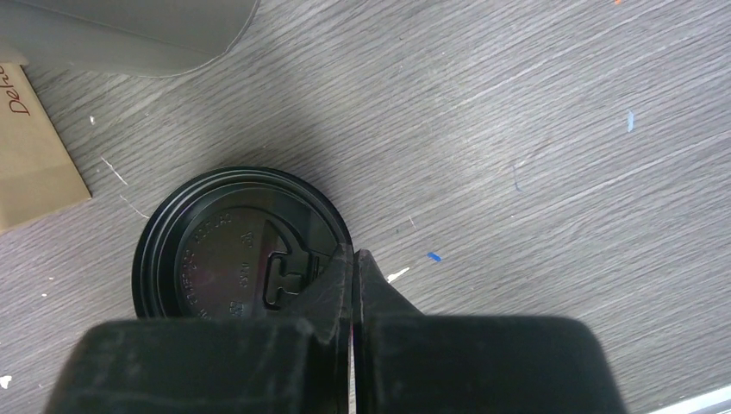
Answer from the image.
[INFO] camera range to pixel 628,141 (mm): 180
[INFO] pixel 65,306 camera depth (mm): 204
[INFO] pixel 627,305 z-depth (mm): 208
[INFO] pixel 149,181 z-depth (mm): 184
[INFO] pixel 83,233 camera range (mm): 191
